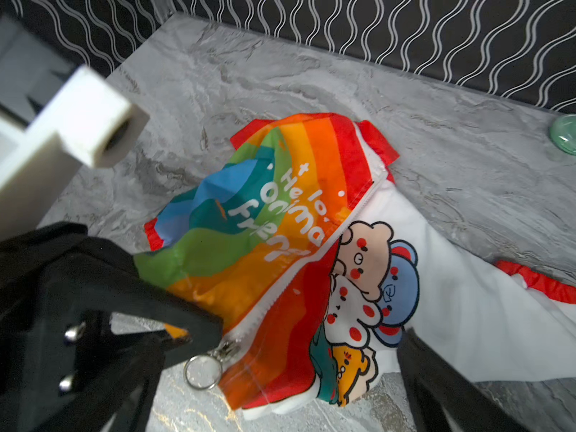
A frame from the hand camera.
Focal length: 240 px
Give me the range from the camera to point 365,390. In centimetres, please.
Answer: 25.3 cm
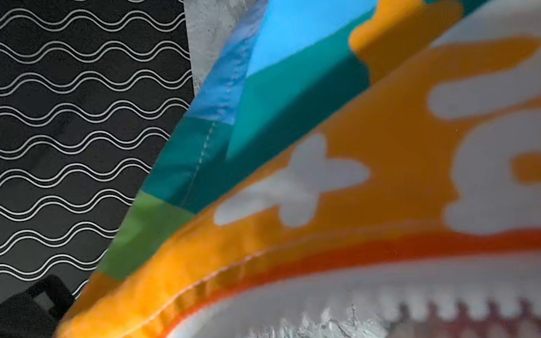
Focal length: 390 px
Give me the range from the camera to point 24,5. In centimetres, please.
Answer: 56.6 cm
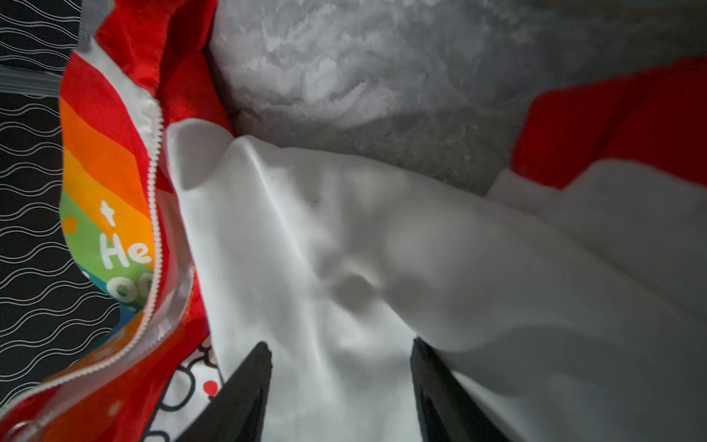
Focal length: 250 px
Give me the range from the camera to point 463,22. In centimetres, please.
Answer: 8.0 cm
